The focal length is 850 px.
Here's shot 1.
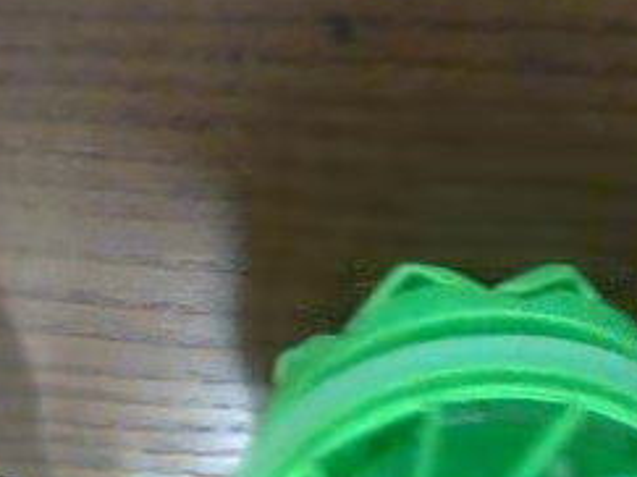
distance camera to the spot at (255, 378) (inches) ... 3.9
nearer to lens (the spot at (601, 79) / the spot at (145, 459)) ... spot at (601, 79)
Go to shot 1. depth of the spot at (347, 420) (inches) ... 2.8
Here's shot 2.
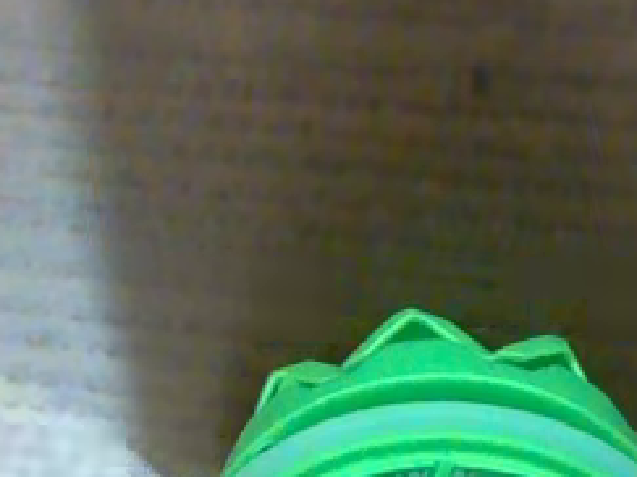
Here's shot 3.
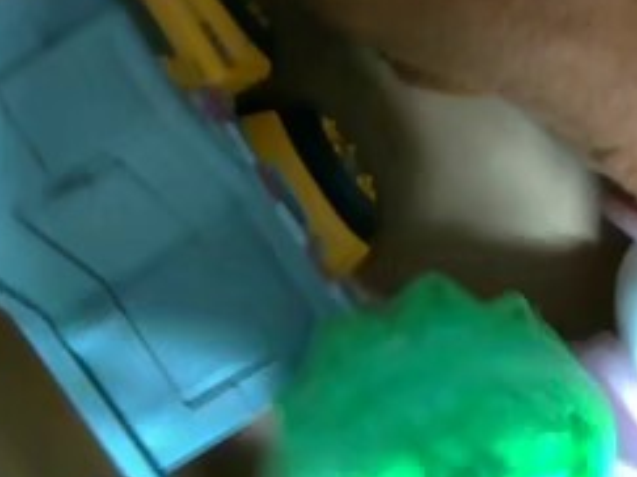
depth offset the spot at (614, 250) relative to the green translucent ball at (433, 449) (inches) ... 3.0
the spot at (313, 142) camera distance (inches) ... 6.7
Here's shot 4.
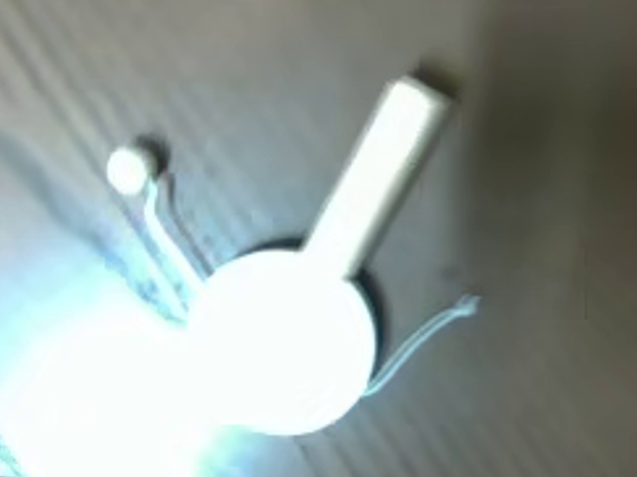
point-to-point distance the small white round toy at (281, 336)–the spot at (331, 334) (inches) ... 0.5
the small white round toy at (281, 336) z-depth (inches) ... 9.1
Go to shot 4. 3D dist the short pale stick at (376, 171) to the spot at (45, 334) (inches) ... 4.1
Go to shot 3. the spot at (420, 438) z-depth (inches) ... 4.5
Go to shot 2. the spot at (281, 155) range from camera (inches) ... 3.5
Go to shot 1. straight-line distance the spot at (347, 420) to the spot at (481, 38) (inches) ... 1.5
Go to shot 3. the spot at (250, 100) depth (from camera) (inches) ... 7.5
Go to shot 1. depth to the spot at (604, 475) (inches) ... 2.7
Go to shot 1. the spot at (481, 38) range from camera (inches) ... 3.3
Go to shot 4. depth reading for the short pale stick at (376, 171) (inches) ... 8.7
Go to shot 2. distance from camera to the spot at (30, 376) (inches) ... 4.0
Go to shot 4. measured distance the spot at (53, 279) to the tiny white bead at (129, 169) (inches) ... 1.5
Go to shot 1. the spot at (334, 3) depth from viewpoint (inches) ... 3.3
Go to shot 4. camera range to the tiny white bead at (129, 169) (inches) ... 9.3
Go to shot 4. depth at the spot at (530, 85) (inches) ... 8.9
